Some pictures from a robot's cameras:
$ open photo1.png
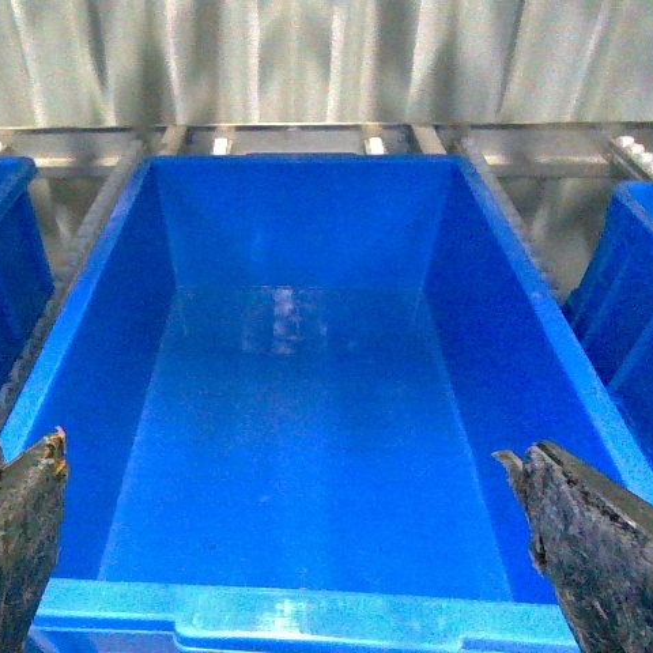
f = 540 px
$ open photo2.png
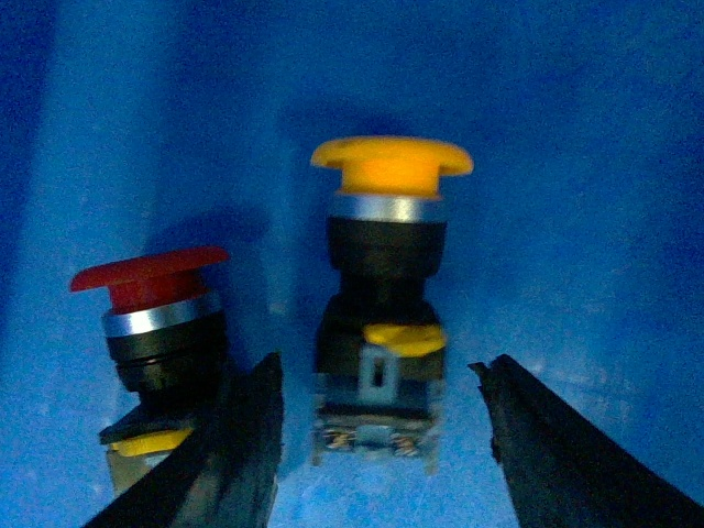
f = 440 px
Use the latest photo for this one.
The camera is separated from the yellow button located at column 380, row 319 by 0.106 m.
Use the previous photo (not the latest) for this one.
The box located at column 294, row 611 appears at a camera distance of 0.229 m.
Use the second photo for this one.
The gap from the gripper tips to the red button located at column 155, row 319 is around 0.059 m.
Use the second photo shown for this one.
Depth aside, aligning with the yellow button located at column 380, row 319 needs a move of 0.001 m left and 0.006 m up.
